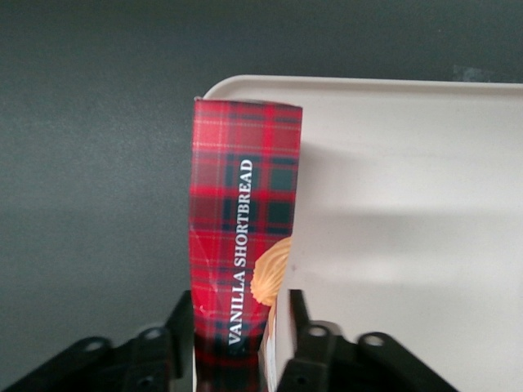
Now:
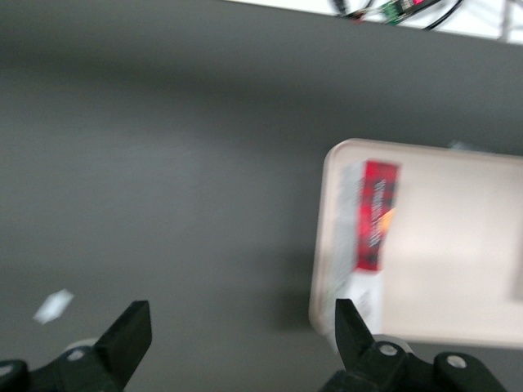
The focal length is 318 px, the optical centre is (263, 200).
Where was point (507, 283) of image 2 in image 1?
out of view
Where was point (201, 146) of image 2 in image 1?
out of view
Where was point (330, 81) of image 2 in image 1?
out of view
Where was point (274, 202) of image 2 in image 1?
[92, 223]
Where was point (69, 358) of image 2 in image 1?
on the gripper
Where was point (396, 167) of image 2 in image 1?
[287, 120]
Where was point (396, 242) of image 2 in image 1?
[351, 284]
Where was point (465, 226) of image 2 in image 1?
[490, 240]
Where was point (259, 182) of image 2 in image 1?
[58, 184]
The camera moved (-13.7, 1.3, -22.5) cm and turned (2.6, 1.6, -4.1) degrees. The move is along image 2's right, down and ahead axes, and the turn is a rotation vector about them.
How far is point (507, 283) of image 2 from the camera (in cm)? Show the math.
Same point in image 1: out of view, so can't triangulate
Estimated depth ≈ 45.9 cm
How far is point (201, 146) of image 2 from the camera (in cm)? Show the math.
Same point in image 1: out of view, so can't triangulate
Estimated depth ≈ 42.8 cm
